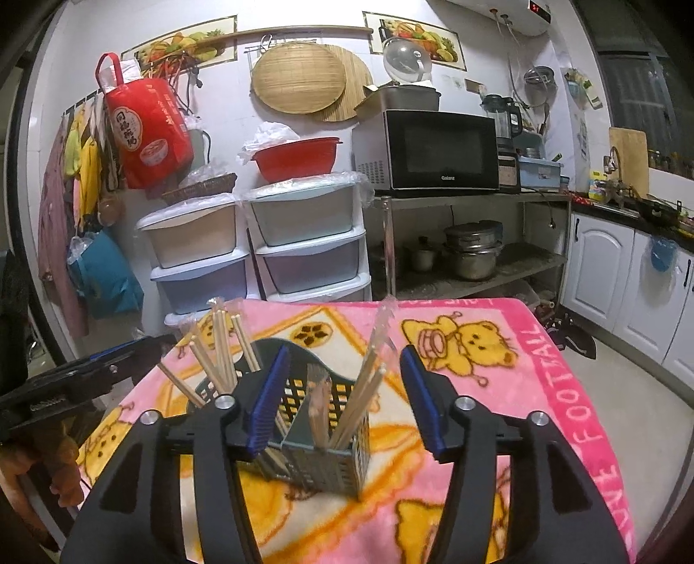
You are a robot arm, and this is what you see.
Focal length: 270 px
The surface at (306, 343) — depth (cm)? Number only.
50.2
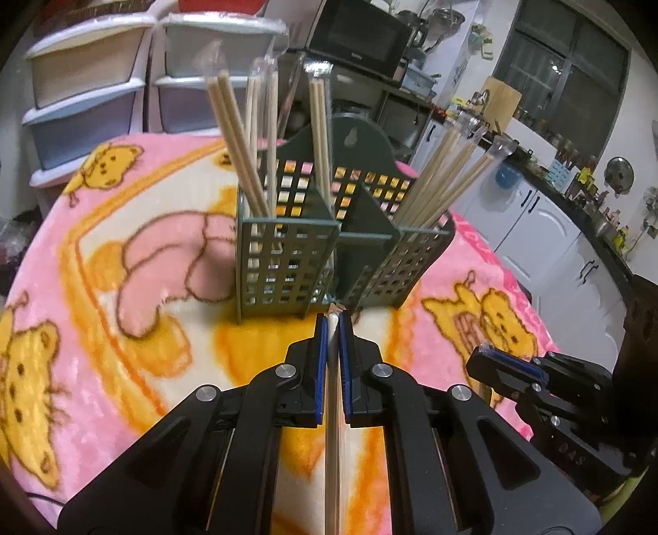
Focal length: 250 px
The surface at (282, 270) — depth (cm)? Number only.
17.8
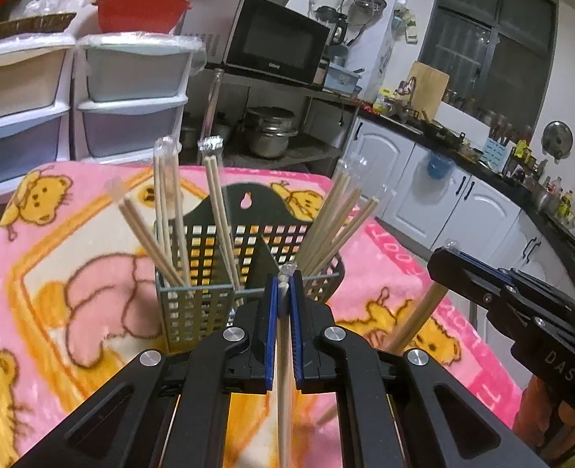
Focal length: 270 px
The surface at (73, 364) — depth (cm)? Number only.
18.0
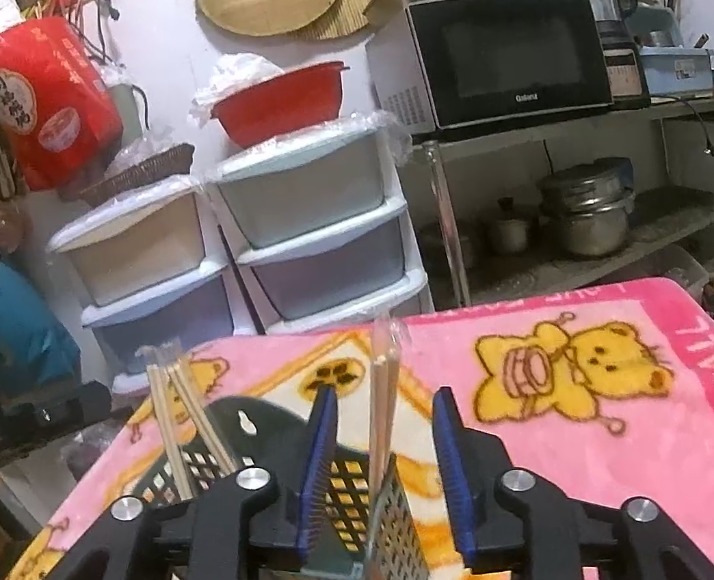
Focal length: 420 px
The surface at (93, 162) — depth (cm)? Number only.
83.8
